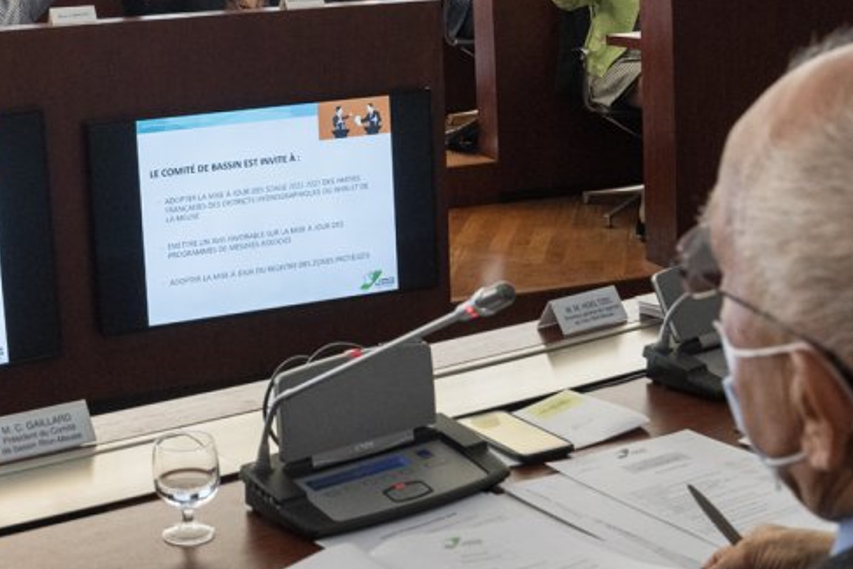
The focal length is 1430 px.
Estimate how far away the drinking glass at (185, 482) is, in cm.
155.6
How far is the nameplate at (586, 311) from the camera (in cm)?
219.5
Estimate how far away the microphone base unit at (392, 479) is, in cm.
160.1
